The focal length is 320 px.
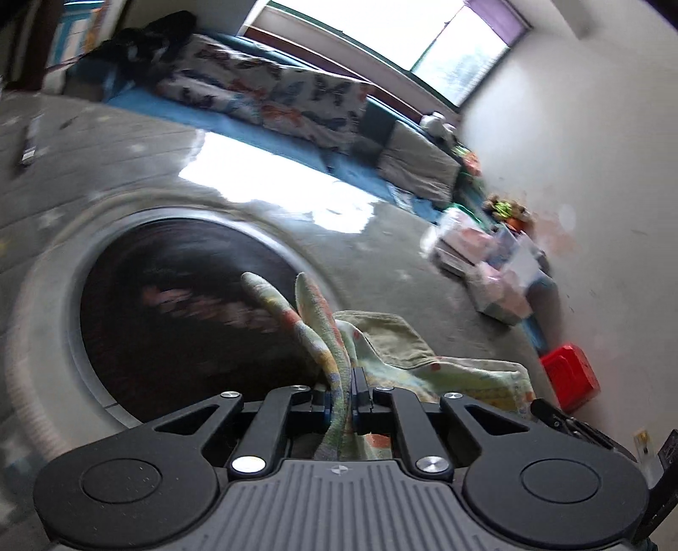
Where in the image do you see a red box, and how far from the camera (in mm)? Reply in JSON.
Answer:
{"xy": [570, 377], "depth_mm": 1190}

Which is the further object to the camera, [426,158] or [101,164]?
[426,158]

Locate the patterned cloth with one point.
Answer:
[424, 365]

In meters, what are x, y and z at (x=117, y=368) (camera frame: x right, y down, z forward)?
(-0.153, 0.048, 0.172)

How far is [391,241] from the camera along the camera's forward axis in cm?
50.5

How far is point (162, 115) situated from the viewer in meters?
1.01

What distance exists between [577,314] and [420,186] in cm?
129.9

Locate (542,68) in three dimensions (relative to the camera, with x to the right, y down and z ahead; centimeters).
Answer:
(174.4, -200.2, 175.6)

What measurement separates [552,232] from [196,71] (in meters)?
2.35

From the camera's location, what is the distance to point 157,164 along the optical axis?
31.9 cm

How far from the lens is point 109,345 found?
17.8 cm

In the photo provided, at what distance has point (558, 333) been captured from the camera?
1.58 meters

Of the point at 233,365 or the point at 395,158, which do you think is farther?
the point at 395,158

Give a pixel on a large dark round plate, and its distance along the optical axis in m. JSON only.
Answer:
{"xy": [178, 305], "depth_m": 0.232}

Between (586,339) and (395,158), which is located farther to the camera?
(395,158)

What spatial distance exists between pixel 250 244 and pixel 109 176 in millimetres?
189

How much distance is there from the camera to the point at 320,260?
0.37 meters

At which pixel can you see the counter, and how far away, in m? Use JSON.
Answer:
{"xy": [382, 263], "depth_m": 0.442}

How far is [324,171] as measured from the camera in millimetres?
1449

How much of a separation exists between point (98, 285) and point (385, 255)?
1.232 ft

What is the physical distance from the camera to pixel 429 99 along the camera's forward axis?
2418mm
